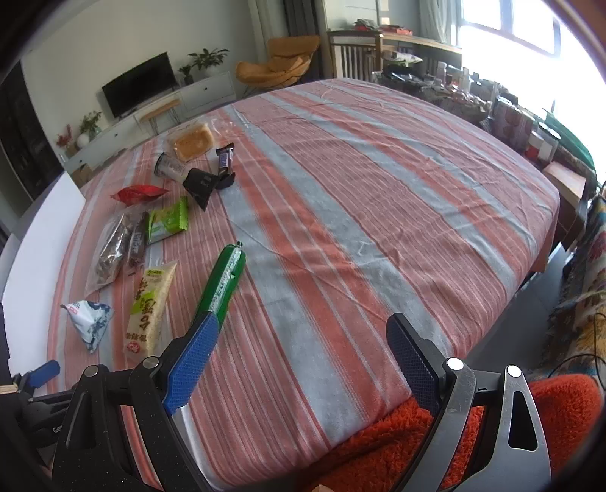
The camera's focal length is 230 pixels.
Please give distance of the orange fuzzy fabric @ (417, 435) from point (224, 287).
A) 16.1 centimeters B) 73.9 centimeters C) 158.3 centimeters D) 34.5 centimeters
A
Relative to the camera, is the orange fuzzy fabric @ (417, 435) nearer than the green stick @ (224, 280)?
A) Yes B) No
A
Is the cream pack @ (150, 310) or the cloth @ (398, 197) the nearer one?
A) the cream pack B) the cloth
A
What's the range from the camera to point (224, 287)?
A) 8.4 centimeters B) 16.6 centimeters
B
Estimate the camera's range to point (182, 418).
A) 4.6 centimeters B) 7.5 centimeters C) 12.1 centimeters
C
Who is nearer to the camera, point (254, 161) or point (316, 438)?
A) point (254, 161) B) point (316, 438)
B
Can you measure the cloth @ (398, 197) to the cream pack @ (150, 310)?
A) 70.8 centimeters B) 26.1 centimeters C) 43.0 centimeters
B
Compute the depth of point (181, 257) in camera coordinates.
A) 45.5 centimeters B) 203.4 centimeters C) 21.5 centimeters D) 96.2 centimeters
C
